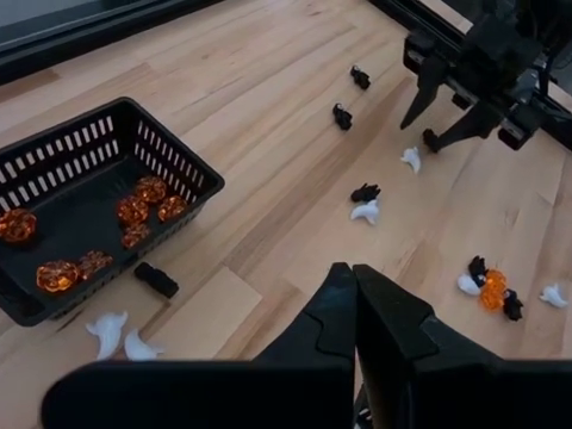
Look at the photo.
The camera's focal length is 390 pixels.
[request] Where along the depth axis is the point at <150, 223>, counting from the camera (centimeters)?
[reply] About 32.5 centimetres.
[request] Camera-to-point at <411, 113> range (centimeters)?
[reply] 43.8 centimetres or so.
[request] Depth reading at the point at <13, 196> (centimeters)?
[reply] Around 29.3 centimetres.
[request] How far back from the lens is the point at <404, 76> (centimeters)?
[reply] About 55.9 centimetres.
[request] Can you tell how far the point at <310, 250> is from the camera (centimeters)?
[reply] The point at <310, 250> sits about 35.6 centimetres away.
